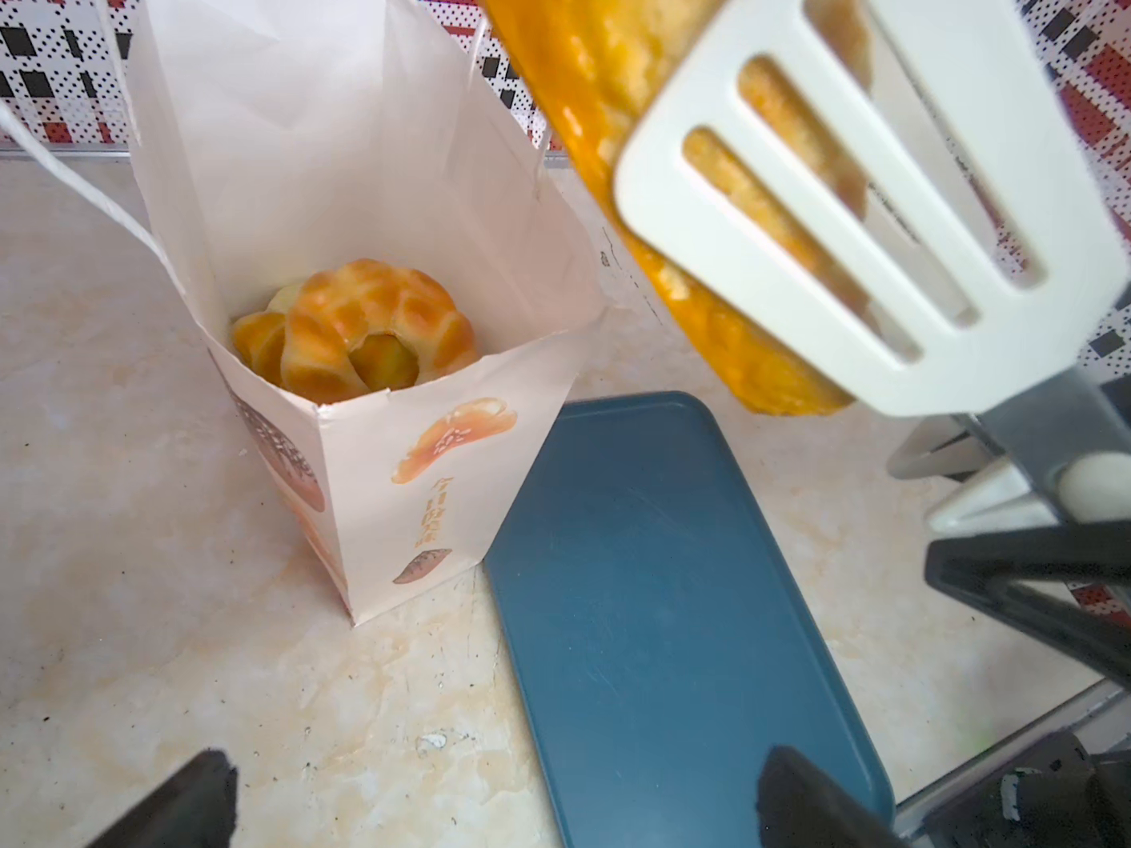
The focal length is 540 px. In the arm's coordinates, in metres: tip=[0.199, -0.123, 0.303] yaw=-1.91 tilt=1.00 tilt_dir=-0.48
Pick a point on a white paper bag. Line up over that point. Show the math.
White paper bag: at (327, 142)
Where the gripper would land: (392, 799)
Offset right in the picture ≈ -0.075 m
Offset up in the picture ≈ 0.305 m
Picture right, in the arm's axes = (cos(yaw), sin(yaw)) = (cos(-1.91), sin(-1.91)) = (-0.333, -0.943)
Picture up, in the arm's axes = (-sin(yaw), cos(yaw)) = (0.943, -0.333)
Move = offset right × picture right + offset up × picture up = -0.075 × (-0.333, -0.943) + 0.305 × (0.943, -0.333) = (0.313, -0.031) m
Goal = tip + move = (0.199, -0.123) + (0.313, -0.031) = (0.512, -0.154) m
Length of the move = √(0.313² + (-0.031)²) = 0.315 m
Lined up before the move (within 0.02 m)? 0.315 ≥ 0.02, so no
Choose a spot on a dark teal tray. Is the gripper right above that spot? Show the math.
Dark teal tray: at (674, 665)
Where the gripper would land: (392, 799)
Offset right in the picture ≈ 0.211 m
Offset up in the picture ≈ 0.084 m
Picture right, in the arm's axes = (cos(yaw), sin(yaw)) = (cos(-1.91), sin(-1.91)) = (-0.333, -0.943)
Picture up, in the arm's axes = (-sin(yaw), cos(yaw)) = (0.943, -0.333)
Move = offset right × picture right + offset up × picture up = 0.211 × (-0.333, -0.943) + 0.084 × (0.943, -0.333) = (0.009, -0.227) m
Goal = tip + move = (0.199, -0.123) + (0.009, -0.227) = (0.208, -0.350) m
Length of the move = √(0.009² + (-0.227)²) = 0.227 m
Lined up (within 0.02 m)? 0.227 ≥ 0.02, so no
